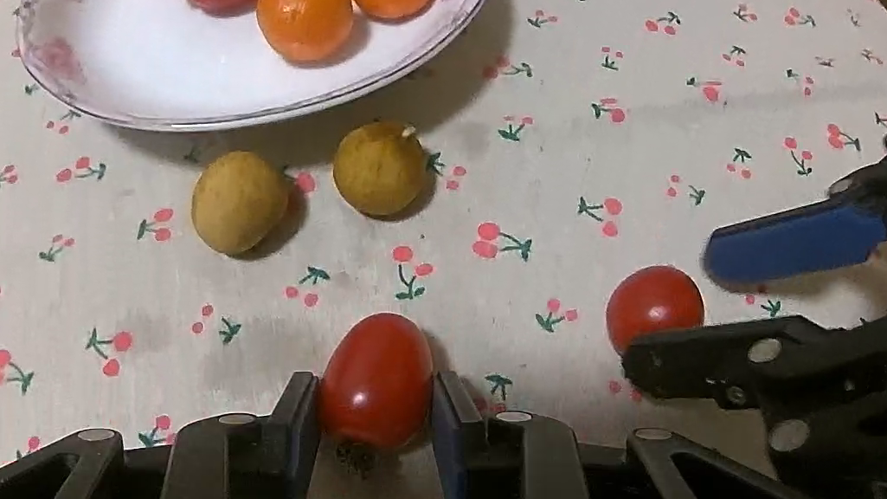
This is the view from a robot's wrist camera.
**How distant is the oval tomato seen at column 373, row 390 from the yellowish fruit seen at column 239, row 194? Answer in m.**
0.071

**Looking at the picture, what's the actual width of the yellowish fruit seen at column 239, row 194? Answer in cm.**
2.9

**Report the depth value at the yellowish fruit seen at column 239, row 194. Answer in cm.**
18.0

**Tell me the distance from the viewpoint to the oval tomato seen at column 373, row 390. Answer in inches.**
5.7

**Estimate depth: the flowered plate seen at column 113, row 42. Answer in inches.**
9.3

